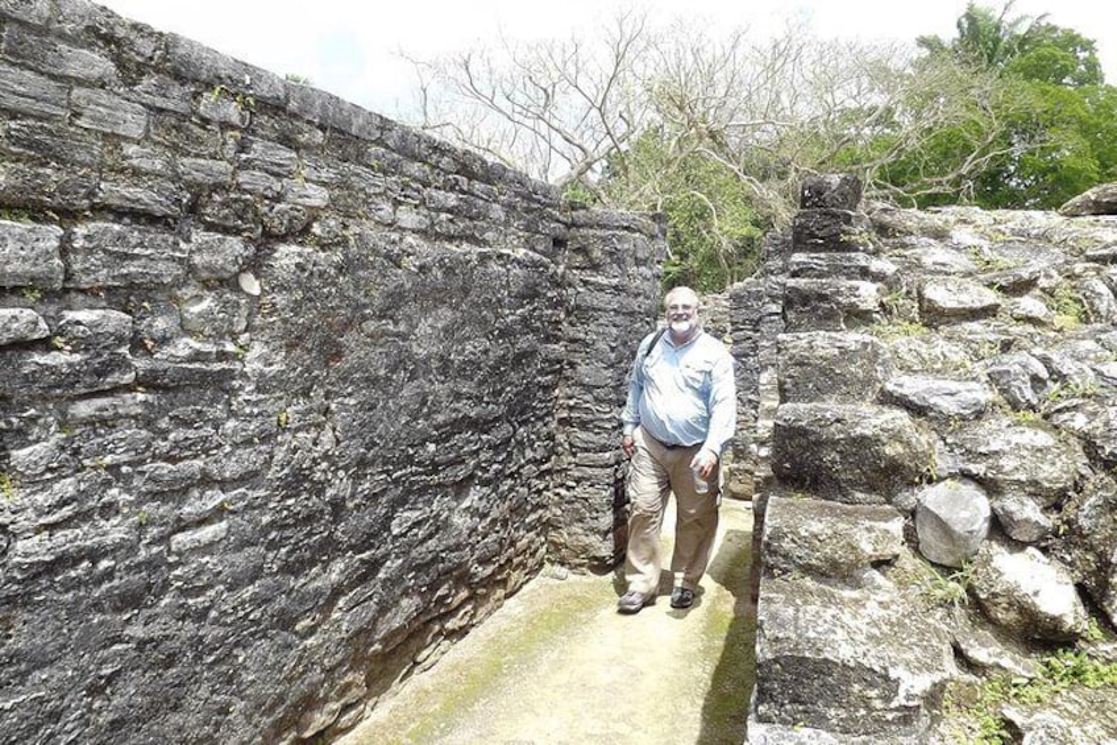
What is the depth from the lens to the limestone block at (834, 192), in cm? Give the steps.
Edges: (800, 190), (862, 193)
Actual size across the view: about 29.4 cm
Apparent size = sqrt((862 - 800)^2 + (193 - 190)^2) = 62 px
Focal length: about 720 px
Distance from the camera = focal length * actual size / apparent size = 720 * 29.4 / 62 = 341.4 cm
